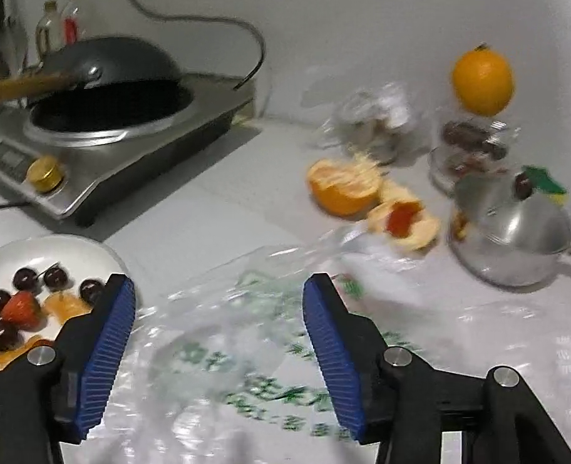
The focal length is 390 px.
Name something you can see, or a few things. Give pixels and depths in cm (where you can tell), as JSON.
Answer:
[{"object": "wok handle", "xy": [24, 84], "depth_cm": 33.9}, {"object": "crinkled clear plastic bag", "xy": [287, 366]}]

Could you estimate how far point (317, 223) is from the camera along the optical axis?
47.1 cm

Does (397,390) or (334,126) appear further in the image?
(334,126)

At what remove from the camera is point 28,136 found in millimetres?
439

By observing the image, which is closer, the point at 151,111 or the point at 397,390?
the point at 397,390

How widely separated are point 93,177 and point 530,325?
497mm

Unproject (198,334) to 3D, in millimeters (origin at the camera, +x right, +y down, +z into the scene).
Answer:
(-72, 89, 316)

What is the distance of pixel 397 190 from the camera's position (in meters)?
0.515

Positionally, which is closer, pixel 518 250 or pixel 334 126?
pixel 518 250

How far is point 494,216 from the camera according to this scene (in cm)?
38.6

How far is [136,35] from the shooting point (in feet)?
2.394

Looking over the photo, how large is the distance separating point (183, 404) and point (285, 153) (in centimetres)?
44.6

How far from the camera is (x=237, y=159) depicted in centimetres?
59.1

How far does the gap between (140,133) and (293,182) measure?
0.222 m

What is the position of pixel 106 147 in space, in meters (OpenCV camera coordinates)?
(-0.216, -0.100, 0.425)

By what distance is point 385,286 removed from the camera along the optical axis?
0.293 meters

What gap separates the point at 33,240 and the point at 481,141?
58.4cm

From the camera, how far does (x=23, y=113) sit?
50.8 cm
